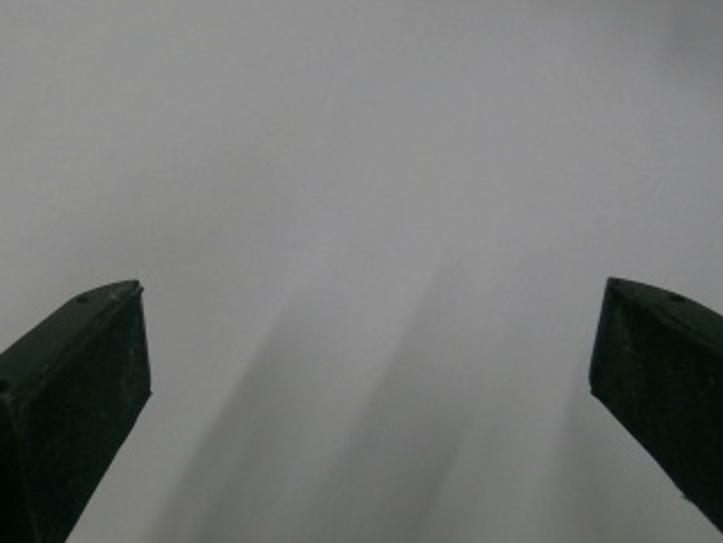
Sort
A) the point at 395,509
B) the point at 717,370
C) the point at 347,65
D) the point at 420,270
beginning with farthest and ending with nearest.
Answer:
the point at 347,65 → the point at 420,270 → the point at 395,509 → the point at 717,370

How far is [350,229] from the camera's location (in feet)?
0.525

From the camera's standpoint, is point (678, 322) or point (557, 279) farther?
point (557, 279)

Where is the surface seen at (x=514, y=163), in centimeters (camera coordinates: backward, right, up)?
(-17.5, 5.2, 3.7)

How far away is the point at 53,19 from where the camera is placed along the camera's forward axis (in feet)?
0.691

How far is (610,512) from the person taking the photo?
124 mm

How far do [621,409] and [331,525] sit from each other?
70 mm

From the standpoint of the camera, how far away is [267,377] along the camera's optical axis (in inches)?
5.35

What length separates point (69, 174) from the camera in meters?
0.168

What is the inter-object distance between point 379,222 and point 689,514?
109mm

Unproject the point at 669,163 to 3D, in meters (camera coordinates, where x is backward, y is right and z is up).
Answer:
(-0.177, 0.103, 0.037)

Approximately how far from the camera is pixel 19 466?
5.5 centimetres

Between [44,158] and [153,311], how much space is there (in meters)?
0.081

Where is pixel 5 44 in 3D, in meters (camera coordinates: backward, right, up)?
(-0.202, -0.156, 0.100)

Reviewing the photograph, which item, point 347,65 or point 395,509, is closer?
point 395,509

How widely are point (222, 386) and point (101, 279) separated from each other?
2.14 inches

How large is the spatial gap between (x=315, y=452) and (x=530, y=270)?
0.083 metres

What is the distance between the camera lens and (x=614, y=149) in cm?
17.9

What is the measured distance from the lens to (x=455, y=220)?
163 mm

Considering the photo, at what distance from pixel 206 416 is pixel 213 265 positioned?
0.153 feet

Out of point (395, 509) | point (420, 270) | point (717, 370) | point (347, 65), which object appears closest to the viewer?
point (717, 370)

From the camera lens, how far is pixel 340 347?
14.1 cm

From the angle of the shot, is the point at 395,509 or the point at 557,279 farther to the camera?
the point at 557,279
